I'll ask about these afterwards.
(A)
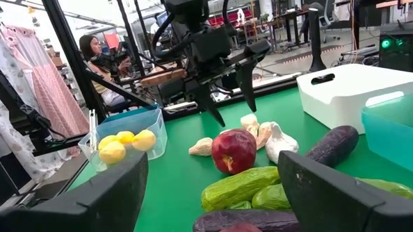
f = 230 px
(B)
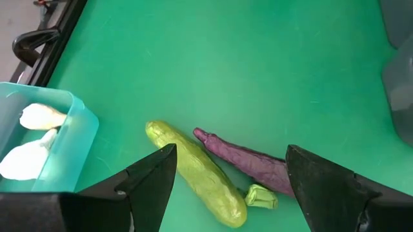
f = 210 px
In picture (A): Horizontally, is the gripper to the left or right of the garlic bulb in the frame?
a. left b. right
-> a
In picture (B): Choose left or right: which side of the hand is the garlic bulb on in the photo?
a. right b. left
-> b
